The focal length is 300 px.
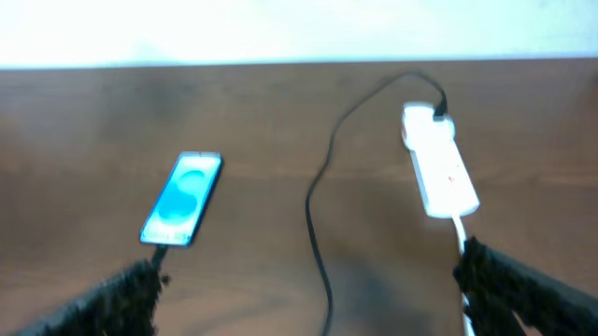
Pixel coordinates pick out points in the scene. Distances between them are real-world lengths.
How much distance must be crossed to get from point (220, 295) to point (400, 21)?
597 millimetres

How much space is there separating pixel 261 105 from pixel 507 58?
21.26 inches

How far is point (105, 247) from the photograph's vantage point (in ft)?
1.313

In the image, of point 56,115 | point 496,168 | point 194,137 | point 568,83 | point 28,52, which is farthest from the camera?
point 28,52

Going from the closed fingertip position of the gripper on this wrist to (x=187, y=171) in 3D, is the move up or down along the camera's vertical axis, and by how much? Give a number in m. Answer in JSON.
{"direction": "up", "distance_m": 0.028}

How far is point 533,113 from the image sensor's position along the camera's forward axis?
52.3 centimetres

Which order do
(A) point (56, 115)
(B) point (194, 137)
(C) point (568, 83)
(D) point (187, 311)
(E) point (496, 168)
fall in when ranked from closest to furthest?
(D) point (187, 311)
(E) point (496, 168)
(B) point (194, 137)
(C) point (568, 83)
(A) point (56, 115)

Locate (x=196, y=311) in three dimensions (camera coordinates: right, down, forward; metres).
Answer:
(-0.112, 0.162, 0.338)

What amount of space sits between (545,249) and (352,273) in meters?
0.231

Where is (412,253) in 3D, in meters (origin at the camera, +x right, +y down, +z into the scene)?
(0.141, 0.105, 0.365)

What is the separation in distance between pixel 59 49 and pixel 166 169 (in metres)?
0.533

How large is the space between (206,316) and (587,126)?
2.105 ft

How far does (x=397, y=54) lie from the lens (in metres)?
0.664

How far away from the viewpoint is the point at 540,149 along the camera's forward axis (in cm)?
46.3

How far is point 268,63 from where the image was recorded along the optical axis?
2.281 ft

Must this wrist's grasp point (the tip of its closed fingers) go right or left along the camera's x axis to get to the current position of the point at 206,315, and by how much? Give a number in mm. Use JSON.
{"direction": "left", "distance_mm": 99}

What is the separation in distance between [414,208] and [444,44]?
420 millimetres

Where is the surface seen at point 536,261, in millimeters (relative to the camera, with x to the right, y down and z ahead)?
(279, 110, 348)

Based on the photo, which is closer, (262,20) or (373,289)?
(373,289)

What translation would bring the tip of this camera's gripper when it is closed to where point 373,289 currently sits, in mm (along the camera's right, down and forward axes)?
(87, 104, 245)

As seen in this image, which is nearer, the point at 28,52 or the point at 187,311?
the point at 187,311

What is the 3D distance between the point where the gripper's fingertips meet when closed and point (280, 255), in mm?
292

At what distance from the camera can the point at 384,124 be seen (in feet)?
1.729

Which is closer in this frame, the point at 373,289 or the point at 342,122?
the point at 373,289

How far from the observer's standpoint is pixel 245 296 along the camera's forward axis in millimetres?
345

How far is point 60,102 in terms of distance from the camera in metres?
0.646

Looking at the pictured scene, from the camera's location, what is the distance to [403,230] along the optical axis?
388 mm
